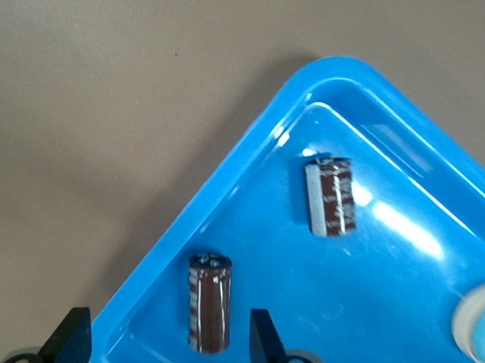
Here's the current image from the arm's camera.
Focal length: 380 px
Q: For my lab report, what is the width of the electrolytic capacitor at x=208, y=303? Reply in plain English.
A: I'd put it at 1.1 inches.
Q: Depth estimate for the electrolytic capacitor at x=208, y=303, please. Reply in plain English.
A: Approximately 9.6 inches.
Q: Tell me how long the electrolytic capacitor at x=208, y=303 is, end to end. Reply in plain English.
A: I'd put the electrolytic capacitor at x=208, y=303 at 2.6 inches.
